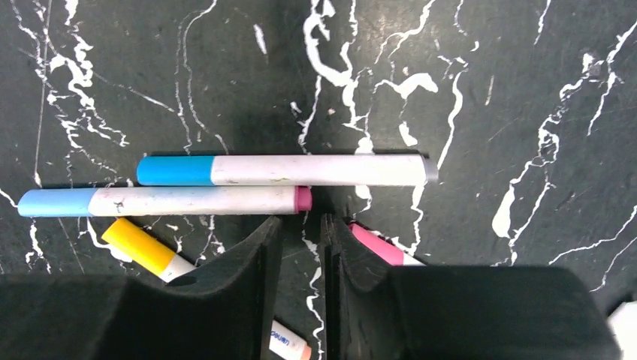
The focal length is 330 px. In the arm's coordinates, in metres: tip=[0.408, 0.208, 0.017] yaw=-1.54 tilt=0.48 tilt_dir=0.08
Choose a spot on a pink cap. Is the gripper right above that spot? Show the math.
Pink cap: at (303, 194)
Where the gripper would land: (301, 218)
Offset right in the image ~ 0.002 m
Offset up in the image ~ 0.015 m
Image right, in the arm's axes = (cos(yaw), sin(yaw)) = (cos(-1.54), sin(-1.54)) = (0.031, -1.000)
Image up, in the arm's axes = (-sin(yaw), cos(yaw)) = (1.000, 0.031)
Move = offset right * image right + offset up * image up = 0.002 * (0.031, -1.000) + 0.015 * (1.000, 0.031) = (0.015, -0.002) m
Target = tip + move = (0.408, 0.208) + (0.015, -0.002) = (0.423, 0.206) m
Distance to move = sqrt(0.015**2 + (-0.002)**2) = 0.015 m
Lined up (within 0.02 m)? 0.015 < 0.02, so yes
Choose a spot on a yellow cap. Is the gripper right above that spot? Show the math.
Yellow cap: at (122, 235)
Where the gripper would land: (301, 218)
Offset right in the image ~ -0.079 m
Offset up in the image ~ -0.005 m
Image right, in the arm's axes = (cos(yaw), sin(yaw)) = (cos(-1.54), sin(-1.54)) = (0.031, -1.000)
Image up, in the arm's axes = (-sin(yaw), cos(yaw)) = (1.000, 0.031)
Move = offset right * image right + offset up * image up = -0.079 * (0.031, -1.000) + (-0.005) * (1.000, 0.031) = (-0.007, 0.079) m
Target = tip + move = (0.408, 0.208) + (-0.007, 0.079) = (0.401, 0.287) m
Distance to move = sqrt((-0.007)**2 + 0.079**2) = 0.079 m
Lined up (within 0.02 m)? 0.079 >= 0.02, so no
